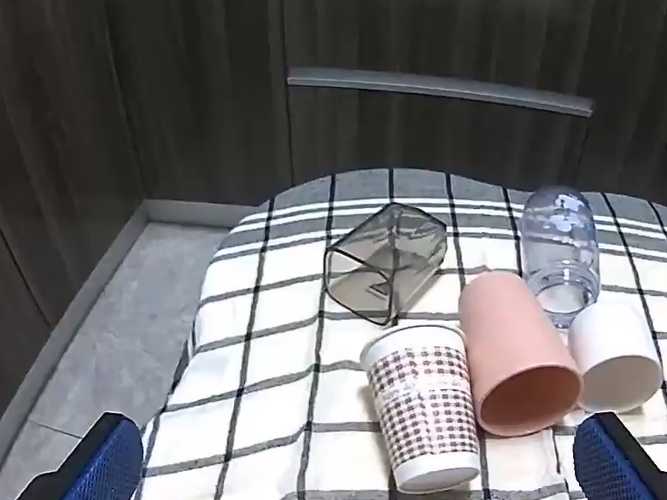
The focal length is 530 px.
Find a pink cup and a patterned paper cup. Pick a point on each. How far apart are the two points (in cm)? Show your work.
Pink cup: pixel (523, 365), depth ≈ 30.2 cm
Patterned paper cup: pixel (418, 365), depth ≈ 31.0 cm
Offset in the image plane ≈ 6.3 cm
Depth offset = 31.0 - 30.2 = 0.8 cm
Total distance = √(offset in the image plane² + depth offset²) = √(6.3² + 0.8²) = 6.4 cm
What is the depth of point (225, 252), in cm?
48.4
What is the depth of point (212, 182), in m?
1.158
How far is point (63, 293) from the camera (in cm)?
92.9
